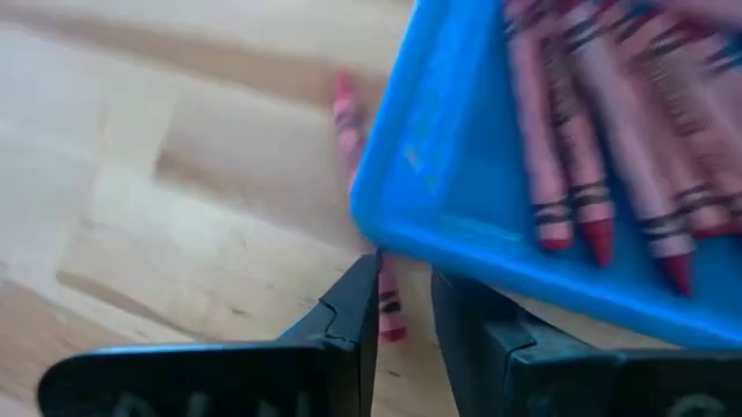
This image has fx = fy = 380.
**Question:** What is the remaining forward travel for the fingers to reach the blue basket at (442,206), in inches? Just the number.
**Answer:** 0.6

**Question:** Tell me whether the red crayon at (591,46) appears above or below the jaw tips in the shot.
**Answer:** above

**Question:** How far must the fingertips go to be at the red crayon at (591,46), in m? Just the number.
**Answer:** 0.085

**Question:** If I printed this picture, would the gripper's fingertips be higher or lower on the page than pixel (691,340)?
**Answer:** higher

